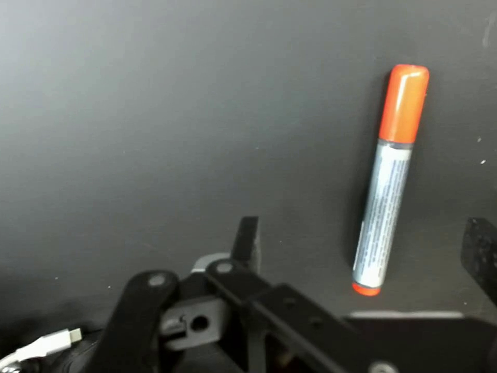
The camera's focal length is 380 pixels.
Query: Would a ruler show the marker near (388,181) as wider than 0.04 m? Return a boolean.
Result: false
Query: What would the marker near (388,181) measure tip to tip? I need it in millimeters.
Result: My estimate is 130 mm.
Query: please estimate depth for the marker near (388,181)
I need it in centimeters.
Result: The marker near (388,181) sits about 19.6 cm away.
